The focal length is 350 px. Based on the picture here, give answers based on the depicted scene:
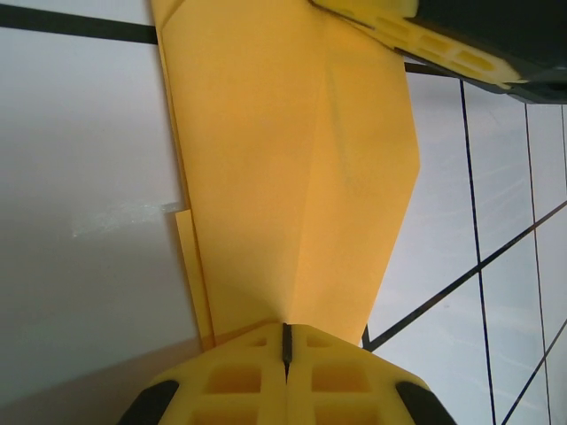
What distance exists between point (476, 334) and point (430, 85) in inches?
5.05

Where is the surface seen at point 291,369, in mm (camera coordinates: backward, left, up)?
(-67, -2, -30)

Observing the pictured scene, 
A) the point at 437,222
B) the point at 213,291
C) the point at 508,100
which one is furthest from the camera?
the point at 508,100

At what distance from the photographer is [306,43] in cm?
10.0

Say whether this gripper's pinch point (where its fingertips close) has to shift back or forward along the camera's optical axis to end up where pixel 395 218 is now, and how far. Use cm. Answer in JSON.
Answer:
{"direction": "forward", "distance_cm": 3.8}

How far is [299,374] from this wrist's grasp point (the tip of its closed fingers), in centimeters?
2.8

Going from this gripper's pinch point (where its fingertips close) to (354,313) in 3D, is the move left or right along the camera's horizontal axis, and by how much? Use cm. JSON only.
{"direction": "right", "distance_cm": 2.3}

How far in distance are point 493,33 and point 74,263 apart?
9.7 cm

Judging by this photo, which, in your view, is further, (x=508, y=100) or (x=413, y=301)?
(x=508, y=100)

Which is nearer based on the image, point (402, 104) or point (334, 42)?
point (334, 42)

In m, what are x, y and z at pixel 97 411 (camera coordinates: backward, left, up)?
(-0.069, 0.037, -0.039)

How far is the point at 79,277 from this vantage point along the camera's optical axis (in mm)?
67

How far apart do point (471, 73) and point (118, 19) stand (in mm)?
95

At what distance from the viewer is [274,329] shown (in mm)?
86

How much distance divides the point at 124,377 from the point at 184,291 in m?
0.021

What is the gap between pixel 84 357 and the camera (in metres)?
0.067

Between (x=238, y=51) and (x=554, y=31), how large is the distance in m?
0.067

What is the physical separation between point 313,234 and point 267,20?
0.059m

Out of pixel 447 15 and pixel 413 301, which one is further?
pixel 413 301

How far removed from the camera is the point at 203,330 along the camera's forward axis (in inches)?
3.26

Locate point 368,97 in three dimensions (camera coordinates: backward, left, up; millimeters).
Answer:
(-122, -30, 41)

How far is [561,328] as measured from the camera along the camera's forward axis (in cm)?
29.2

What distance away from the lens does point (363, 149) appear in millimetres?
120

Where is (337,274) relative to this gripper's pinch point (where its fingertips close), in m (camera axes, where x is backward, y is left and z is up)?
(-0.016, -0.016, 0.016)

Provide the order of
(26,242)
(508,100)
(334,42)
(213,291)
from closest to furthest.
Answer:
1. (26,242)
2. (213,291)
3. (334,42)
4. (508,100)

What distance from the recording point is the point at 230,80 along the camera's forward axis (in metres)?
0.085

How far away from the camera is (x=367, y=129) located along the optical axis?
0.122m
